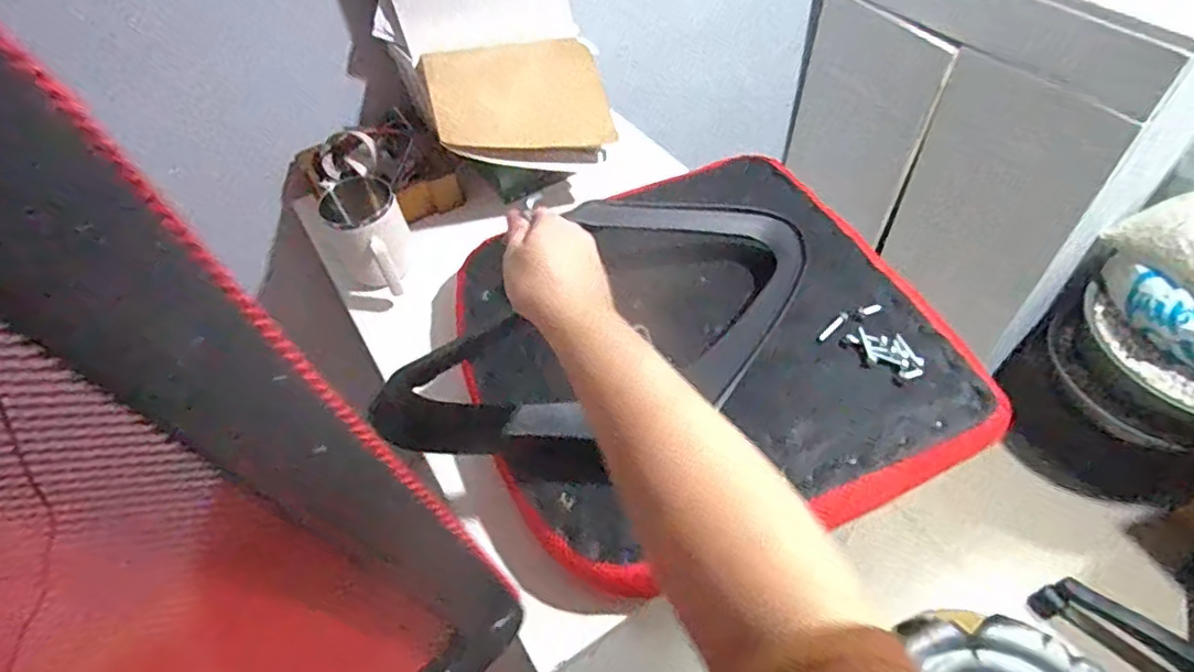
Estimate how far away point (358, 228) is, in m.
0.719
